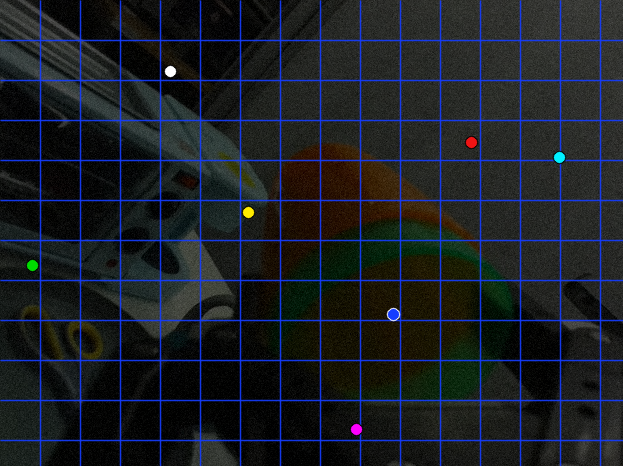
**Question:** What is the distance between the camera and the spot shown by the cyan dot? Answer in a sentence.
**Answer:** The camera is separated from the spot shown by the cyan dot by 93.7 cm.

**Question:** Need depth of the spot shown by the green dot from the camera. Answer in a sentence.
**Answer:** The distance from the camera to the spot shown by the green dot is 47.6 cm.

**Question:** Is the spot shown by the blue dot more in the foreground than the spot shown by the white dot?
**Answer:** yes

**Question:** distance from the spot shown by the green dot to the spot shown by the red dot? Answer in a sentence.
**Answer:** A straight line from the spot shown by the green dot to the spot shown by the red dot would be 85.7 cm long.

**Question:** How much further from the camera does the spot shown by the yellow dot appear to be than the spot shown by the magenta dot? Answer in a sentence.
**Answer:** The depth of the spot shown by the yellow dot exceeds that of the spot shown by the magenta dot by 48.1 cm.

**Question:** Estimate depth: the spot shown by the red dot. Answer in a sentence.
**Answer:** Measured from the camera, the spot shown by the red dot is 102.1 cm away.

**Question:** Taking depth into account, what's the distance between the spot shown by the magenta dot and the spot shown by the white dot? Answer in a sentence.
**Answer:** The distance of the spot shown by the magenta dot from the spot shown by the white dot is about 251.8 cm.

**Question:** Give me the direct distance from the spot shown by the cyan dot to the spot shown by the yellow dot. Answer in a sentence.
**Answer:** The distance separating the spot shown by the cyan dot and the spot shown by the yellow dot is roughly 67.0 cm.

